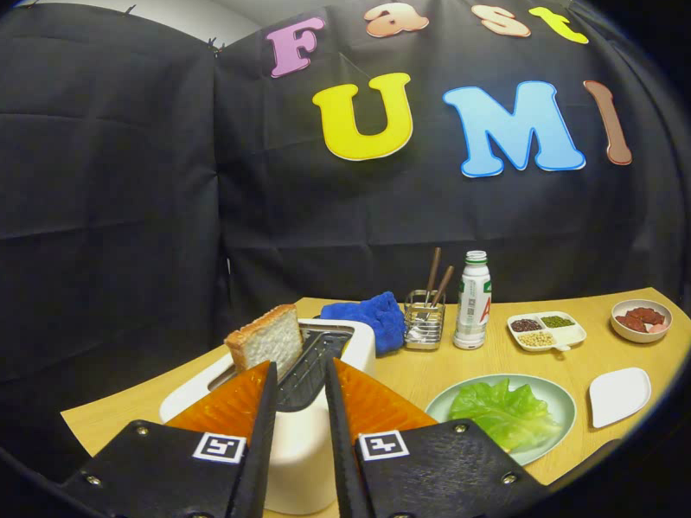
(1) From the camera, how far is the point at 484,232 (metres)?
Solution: 0.679 metres
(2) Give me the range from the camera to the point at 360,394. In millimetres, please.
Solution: 107 millimetres
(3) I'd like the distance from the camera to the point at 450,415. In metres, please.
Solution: 0.293 metres
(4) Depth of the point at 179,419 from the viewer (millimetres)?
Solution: 73 millimetres
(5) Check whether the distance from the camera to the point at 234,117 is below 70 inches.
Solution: Yes
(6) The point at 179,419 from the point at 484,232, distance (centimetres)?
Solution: 75.4 centimetres
